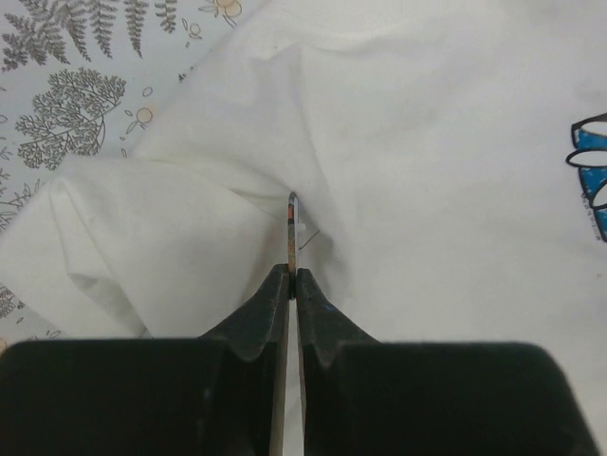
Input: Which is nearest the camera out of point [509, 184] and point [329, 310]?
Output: Going with point [329, 310].
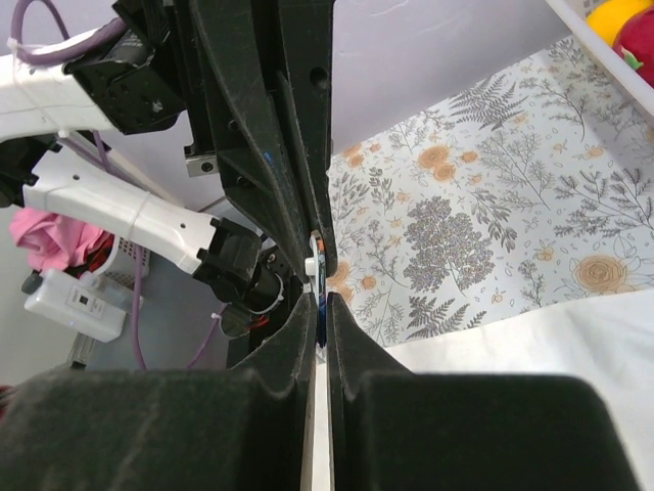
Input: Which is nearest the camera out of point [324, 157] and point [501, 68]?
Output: Going with point [324, 157].
